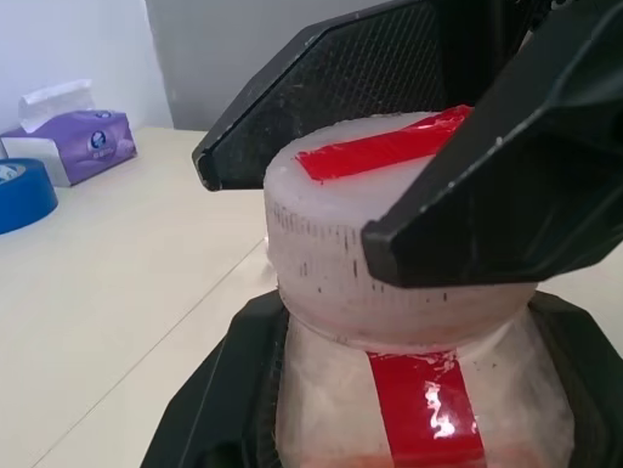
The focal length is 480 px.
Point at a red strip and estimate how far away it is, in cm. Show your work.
Position in the image: (437, 451)
Opposite edges: (393, 456), (480, 438)
Size in pixels = √((480 - 393)² + (456 - 438)²) = 89 px
Real size ≈ 1.1 cm
Distance = focal length · real size / size in pixels = 480 · 1.1 / 89 = 5.9 cm
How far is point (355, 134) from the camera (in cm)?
6.9
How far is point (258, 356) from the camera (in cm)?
6.9
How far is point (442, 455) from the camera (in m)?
0.060
